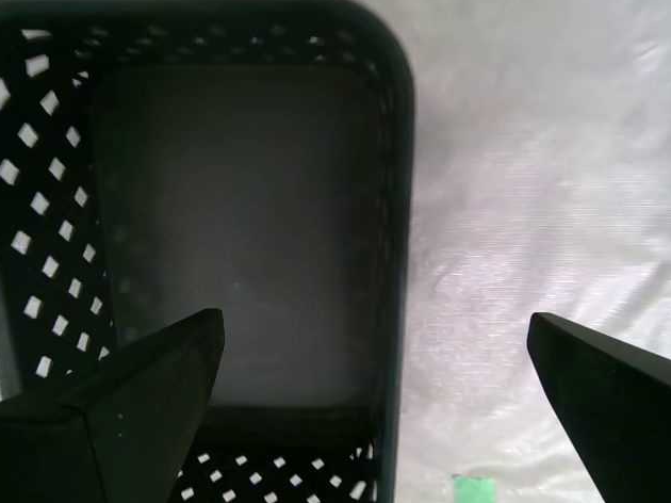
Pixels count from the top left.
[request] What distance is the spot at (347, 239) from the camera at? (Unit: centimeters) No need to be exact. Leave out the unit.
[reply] 18
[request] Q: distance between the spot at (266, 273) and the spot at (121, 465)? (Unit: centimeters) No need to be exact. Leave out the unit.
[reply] 12
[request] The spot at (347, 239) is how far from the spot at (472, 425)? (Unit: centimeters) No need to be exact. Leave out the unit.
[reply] 11
